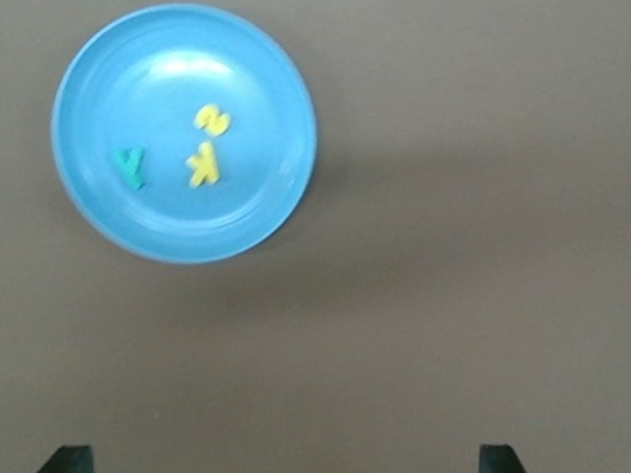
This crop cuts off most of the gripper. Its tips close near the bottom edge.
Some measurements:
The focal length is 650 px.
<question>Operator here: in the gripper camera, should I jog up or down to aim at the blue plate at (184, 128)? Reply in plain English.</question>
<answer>That's a move up.</answer>
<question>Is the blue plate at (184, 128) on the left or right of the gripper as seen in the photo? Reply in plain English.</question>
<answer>Going by the photo, left.</answer>
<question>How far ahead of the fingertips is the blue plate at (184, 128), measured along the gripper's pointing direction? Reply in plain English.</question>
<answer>Around 35.9 cm forward.</answer>
